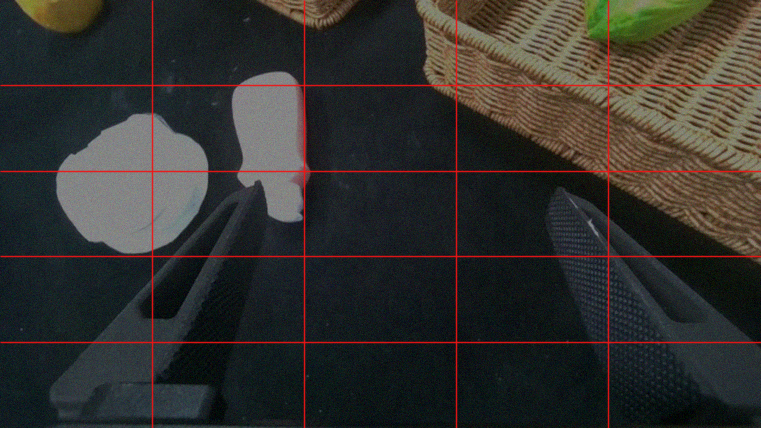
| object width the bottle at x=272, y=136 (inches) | 1.9 |
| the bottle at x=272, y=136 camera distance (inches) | 10.8 |
